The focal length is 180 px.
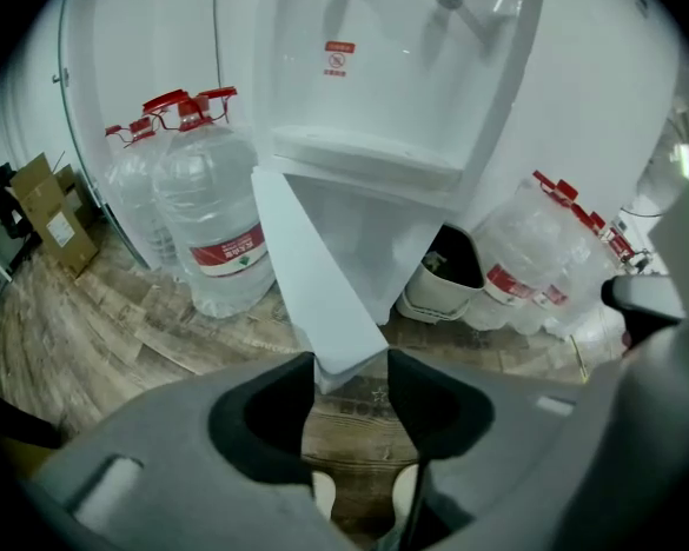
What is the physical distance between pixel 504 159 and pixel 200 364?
1009 mm

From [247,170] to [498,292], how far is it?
0.690m

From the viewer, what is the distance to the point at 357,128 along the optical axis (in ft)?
0.596

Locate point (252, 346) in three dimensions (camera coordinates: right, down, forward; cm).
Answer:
(-25.0, 19.4, 44.1)

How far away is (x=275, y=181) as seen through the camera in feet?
0.616

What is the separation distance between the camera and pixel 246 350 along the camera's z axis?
0.433 metres

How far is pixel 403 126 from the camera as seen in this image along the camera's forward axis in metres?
0.168

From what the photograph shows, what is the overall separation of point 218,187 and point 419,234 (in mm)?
369

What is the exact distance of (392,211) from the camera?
283 mm

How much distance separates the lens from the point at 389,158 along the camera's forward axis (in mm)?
161

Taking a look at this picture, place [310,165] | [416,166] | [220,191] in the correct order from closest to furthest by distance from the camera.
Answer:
1. [416,166]
2. [310,165]
3. [220,191]

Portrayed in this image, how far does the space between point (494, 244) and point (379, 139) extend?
0.418 metres

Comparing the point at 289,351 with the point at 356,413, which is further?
the point at 289,351

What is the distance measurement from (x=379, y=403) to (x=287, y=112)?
0.588 meters

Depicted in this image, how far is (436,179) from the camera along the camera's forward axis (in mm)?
176

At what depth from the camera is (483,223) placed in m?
0.456

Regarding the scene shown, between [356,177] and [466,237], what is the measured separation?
47.4cm

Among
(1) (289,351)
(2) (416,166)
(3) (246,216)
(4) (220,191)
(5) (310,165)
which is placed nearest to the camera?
(2) (416,166)

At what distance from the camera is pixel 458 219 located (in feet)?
1.636

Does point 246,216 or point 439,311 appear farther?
point 439,311

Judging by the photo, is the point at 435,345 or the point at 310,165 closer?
the point at 310,165

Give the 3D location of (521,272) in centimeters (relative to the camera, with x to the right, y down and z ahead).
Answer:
(44.7, -0.3, 33.1)

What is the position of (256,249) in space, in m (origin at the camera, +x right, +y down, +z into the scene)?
(-0.213, -0.062, 0.403)
